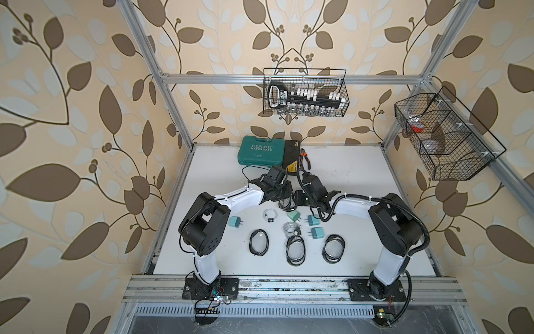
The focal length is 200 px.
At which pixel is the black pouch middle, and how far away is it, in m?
(296, 243), 0.862 m
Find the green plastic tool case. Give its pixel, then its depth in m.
(253, 150), 1.142 m
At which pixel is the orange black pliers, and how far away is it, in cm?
(303, 154), 117.3 cm
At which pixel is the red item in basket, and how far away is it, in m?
(414, 129), 0.827 m
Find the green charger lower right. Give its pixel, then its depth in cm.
(317, 233), 87.5 cm
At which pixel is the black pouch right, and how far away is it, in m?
(332, 251), 0.834 m
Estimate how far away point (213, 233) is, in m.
0.478
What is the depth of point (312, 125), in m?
1.157
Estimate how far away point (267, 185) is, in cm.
71.1
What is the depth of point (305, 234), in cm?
88.7
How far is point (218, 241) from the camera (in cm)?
51.4
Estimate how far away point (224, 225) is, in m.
0.499
